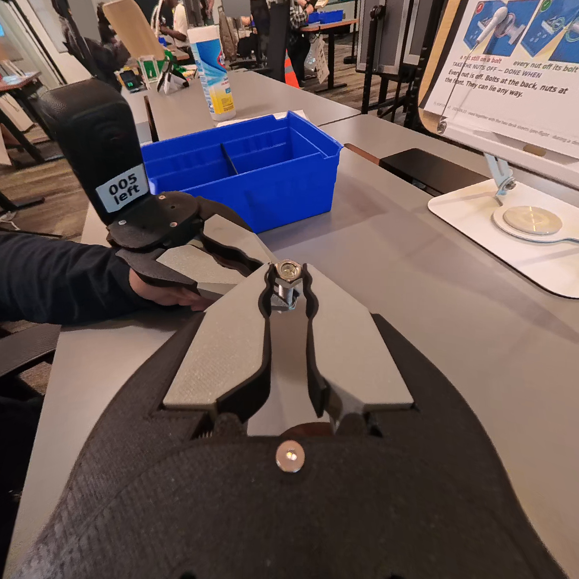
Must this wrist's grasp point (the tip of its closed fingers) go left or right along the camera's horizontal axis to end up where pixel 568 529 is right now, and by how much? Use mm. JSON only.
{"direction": "right", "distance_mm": 179}

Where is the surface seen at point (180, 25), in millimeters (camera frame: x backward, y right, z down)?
(-3343, -1504, -3633)

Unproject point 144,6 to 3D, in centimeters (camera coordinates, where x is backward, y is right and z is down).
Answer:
(-422.3, -252.4, -492.0)

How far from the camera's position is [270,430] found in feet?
0.690

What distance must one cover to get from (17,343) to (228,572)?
2.088ft

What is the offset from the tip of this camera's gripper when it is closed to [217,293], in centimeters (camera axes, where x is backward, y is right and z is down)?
(-1.5, -5.0, 1.7)

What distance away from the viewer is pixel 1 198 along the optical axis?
217.0 cm

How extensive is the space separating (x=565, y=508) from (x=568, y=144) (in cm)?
27.5

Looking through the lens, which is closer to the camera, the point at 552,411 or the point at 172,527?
the point at 172,527

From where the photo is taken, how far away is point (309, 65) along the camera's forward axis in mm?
3728

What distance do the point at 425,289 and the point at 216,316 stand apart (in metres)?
0.273

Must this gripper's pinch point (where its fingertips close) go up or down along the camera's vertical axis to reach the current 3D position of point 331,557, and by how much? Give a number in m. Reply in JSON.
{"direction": "down", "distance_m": 0.056}

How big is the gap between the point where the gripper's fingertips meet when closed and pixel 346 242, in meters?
0.228

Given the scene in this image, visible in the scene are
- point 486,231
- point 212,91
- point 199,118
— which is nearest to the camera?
point 486,231

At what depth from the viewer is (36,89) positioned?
11.126 feet

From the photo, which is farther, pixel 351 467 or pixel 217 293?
pixel 217 293

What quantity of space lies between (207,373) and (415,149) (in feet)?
2.083

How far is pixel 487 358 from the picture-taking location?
0.753 feet

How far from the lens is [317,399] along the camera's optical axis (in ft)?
0.245

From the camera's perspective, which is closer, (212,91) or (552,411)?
(552,411)

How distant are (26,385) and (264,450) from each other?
0.695m

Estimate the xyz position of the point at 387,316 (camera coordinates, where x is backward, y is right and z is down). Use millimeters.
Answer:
(-271, 109, 30)

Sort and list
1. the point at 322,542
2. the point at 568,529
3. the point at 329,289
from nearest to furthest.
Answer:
the point at 322,542
the point at 329,289
the point at 568,529

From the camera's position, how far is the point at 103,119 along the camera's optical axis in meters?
0.144

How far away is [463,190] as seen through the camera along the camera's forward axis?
40.3 cm

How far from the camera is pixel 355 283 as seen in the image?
30.6 cm

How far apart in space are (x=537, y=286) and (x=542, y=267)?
28 millimetres
